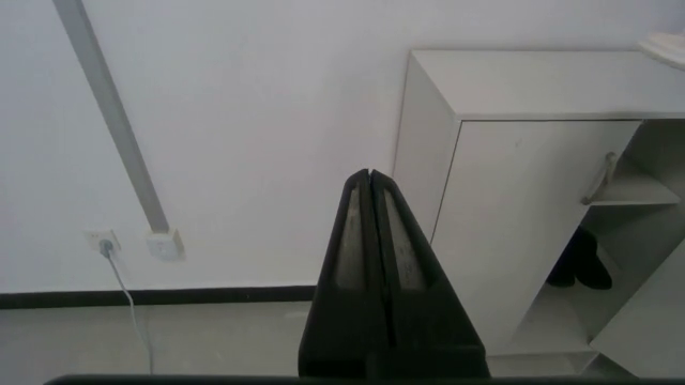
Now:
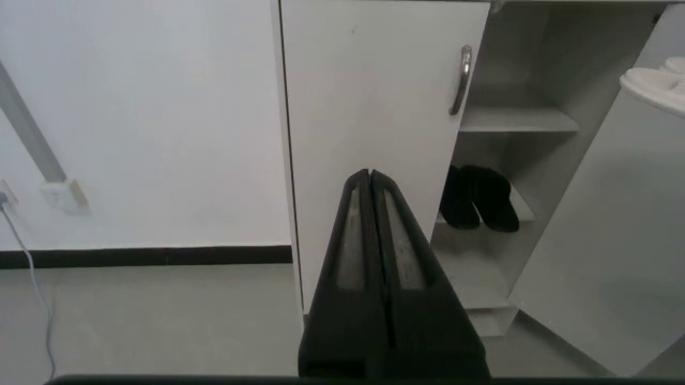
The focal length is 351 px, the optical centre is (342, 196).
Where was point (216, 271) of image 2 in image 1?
[295, 307]
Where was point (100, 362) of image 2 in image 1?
out of view
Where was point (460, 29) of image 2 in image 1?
[611, 142]
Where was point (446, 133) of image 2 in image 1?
[574, 216]
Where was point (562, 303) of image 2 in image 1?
[650, 353]
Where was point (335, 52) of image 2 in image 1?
[499, 164]
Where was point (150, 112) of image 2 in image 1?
[259, 174]
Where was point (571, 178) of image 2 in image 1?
[669, 244]
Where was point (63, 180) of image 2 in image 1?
[167, 231]
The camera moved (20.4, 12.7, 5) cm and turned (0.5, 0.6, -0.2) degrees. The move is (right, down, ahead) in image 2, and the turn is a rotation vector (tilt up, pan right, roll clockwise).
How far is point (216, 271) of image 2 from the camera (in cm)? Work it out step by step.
In image 1: (295, 307)
Lens distortion: small
With the camera's turn undone = (295, 307) rotated by (-0.5, -0.6, 0.2) degrees = (291, 310)
Disparity in x = 291 - 216 = 75 px
Pixels from centre = 291 - 342 = -51 px
Depth = (focal length * move right - pixels from centre * move ahead) / disparity = (351 * 20.4 - (-51) * 5) / 75 = (7160.4 - (-255)) / 75 = 7415.4 / 75 = 98.9 cm
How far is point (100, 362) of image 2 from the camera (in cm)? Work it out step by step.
In image 1: out of view, so can't triangulate
Depth by eye: about 80.8 cm
